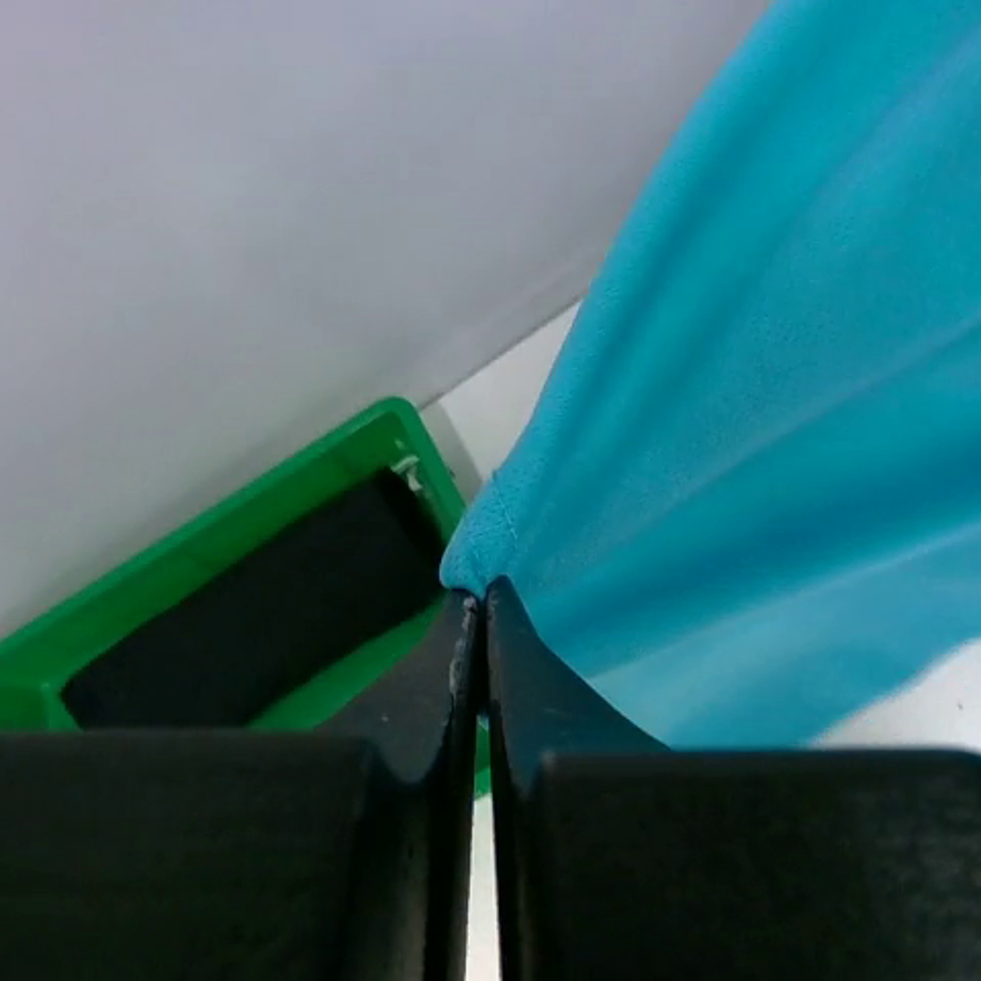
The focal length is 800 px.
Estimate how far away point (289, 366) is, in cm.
53.4
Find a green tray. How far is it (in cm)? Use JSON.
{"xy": [189, 558], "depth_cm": 54.6}
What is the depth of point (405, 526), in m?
0.496
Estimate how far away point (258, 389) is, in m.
0.536
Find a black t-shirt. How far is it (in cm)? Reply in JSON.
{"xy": [231, 622], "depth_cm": 51.4}
